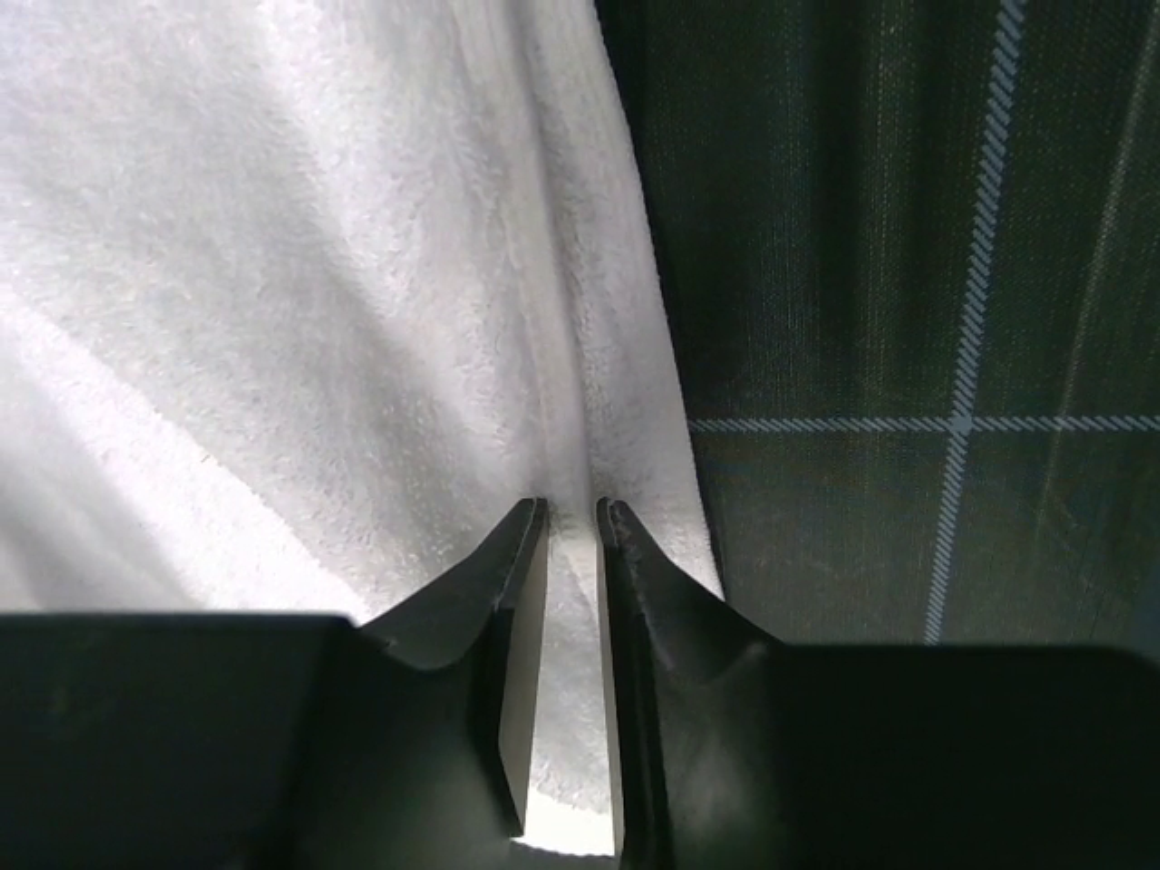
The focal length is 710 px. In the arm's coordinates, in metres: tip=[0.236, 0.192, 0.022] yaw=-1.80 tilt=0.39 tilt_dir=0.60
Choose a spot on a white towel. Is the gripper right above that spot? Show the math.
White towel: at (332, 309)
Going straight down, the gripper lands at: (577, 504)
Gap right in the image ~ -0.050 m
Gap up in the image ~ 0.040 m
Image right, in the arm's axes = (cos(yaw), sin(yaw)) = (cos(-1.80), sin(-1.80)) = (-0.227, -0.974)
Image up, in the arm's axes = (-sin(yaw), cos(yaw)) = (0.974, -0.227)
Move = gap right * image right + gap up * image up = -0.050 * (-0.227, -0.974) + 0.040 * (0.974, -0.227) = (0.050, 0.040) m
Target = tip + move = (0.236, 0.192) + (0.050, 0.040) = (0.286, 0.232) m
Distance to move = sqrt(0.050**2 + 0.040**2) = 0.064 m
Lined up (within 0.02 m)? 0.064 >= 0.02, so no
